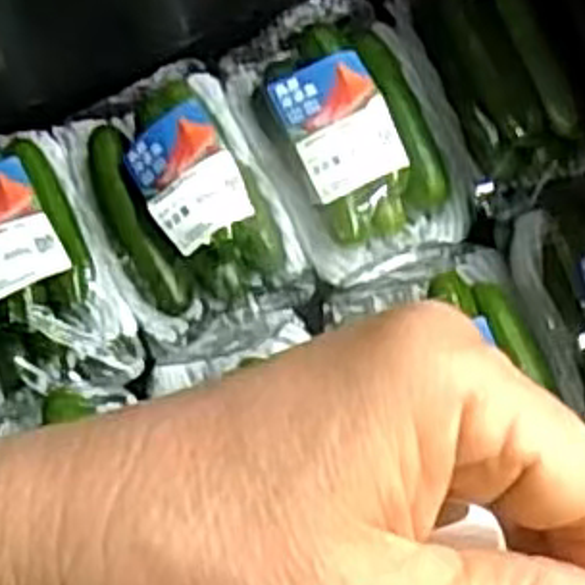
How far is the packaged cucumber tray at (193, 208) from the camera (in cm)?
66.5
